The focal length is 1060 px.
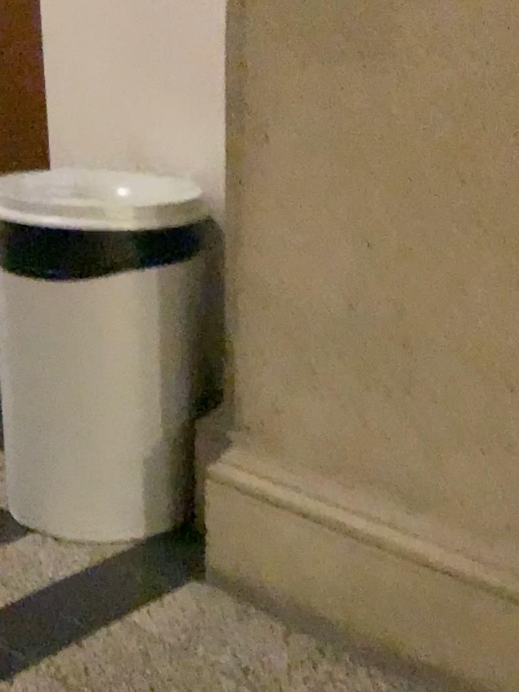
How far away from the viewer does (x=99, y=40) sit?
2.53m

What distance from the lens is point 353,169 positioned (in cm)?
172

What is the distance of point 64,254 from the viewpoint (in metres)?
2.09

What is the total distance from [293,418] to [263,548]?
27 centimetres

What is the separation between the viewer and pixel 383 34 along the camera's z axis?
1628 mm

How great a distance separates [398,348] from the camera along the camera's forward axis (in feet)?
5.69

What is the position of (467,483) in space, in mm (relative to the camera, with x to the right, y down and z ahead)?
(340, 224, 1695)

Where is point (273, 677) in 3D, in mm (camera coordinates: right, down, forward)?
(23, 591, 1844)

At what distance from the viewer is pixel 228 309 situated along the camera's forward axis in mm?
2130

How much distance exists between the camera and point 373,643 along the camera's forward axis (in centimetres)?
186

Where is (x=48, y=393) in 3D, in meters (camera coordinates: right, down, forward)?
(-0.43, 0.10, 2.19)

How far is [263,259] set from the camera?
188 centimetres

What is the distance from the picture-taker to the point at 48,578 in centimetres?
217
